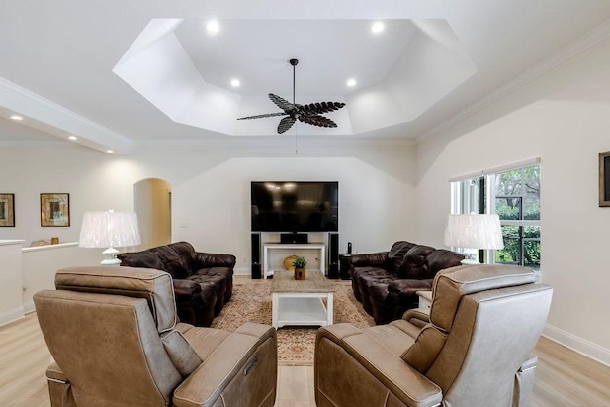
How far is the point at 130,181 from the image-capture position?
606 centimetres

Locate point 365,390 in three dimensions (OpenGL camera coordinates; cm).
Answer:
(31, -94, -143)

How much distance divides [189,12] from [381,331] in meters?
2.82

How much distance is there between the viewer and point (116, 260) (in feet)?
8.03

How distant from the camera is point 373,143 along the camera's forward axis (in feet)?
20.1

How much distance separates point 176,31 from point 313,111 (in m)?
1.85

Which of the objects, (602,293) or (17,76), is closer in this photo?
(602,293)

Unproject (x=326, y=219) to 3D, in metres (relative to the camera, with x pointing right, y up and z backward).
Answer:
(0.45, -0.32, -5.80)

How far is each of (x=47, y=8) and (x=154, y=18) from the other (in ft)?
2.46

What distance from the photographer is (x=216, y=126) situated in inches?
210

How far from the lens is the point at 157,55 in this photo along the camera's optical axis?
11.8 ft

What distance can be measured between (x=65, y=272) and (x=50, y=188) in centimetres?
631

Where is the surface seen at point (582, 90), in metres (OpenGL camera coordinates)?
(2.60, 1.06, -2.60)

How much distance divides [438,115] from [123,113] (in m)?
4.99

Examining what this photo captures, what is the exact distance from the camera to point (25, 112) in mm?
3613

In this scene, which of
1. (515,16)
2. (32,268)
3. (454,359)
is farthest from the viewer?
(32,268)

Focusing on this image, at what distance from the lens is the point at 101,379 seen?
50.9 inches

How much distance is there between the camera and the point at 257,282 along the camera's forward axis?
17.8 feet

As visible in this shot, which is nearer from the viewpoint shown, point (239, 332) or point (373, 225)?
point (239, 332)

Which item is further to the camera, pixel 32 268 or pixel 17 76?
pixel 32 268

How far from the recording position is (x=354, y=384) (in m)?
1.52

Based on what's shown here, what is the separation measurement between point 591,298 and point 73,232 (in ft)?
27.1

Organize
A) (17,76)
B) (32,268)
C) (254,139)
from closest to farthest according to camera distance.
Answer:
(17,76) → (32,268) → (254,139)
